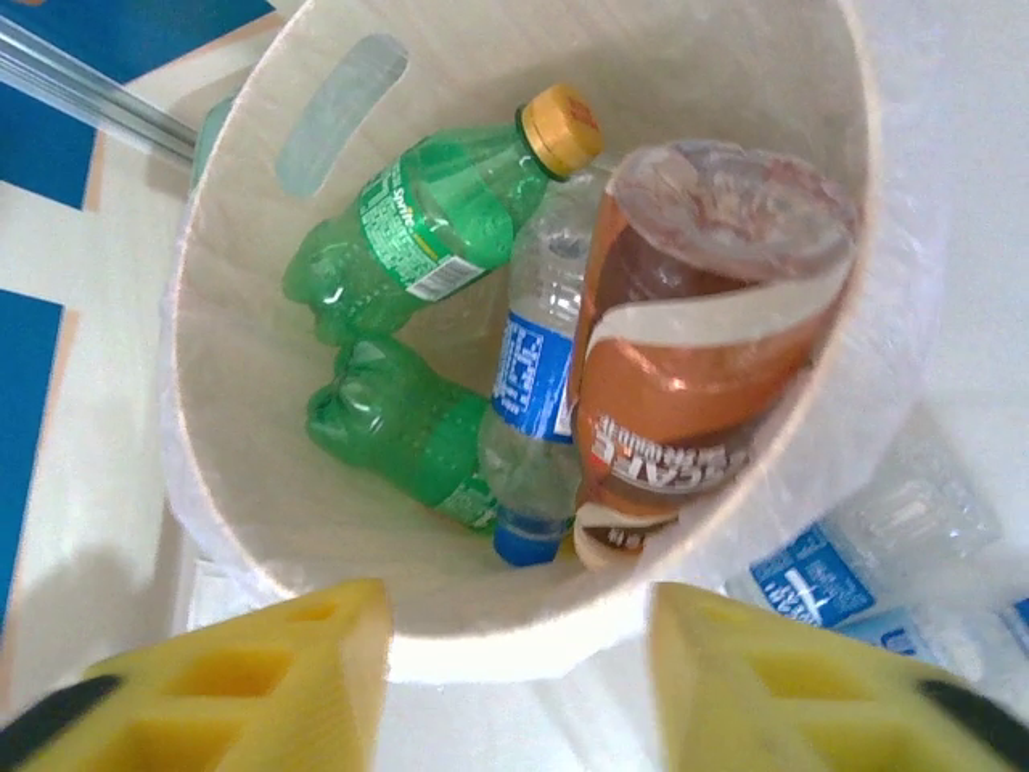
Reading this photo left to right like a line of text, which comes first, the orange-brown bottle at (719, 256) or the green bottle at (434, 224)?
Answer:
the green bottle
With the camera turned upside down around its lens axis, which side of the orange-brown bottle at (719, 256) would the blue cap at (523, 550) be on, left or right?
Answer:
right
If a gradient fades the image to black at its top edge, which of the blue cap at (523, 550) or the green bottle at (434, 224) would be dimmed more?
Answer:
the green bottle
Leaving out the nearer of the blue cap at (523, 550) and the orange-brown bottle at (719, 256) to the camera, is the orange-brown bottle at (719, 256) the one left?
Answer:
no
